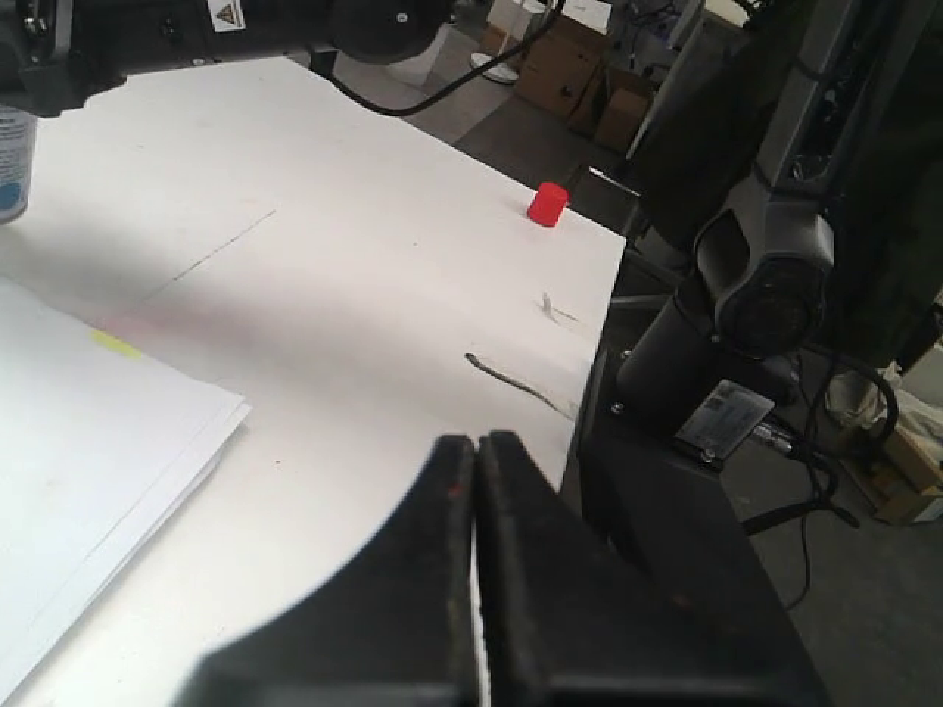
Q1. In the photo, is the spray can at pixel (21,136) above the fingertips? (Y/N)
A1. Y.

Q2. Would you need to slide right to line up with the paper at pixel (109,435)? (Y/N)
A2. N.

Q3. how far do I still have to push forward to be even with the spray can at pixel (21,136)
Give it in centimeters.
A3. About 31.4 cm.

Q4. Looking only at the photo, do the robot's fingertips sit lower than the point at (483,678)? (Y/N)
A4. N.

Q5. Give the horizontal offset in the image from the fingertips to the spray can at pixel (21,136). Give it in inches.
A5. Left: 9.8 in.

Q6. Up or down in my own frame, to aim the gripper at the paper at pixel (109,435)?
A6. Down.

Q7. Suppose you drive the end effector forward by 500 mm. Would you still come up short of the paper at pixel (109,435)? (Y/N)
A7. N.

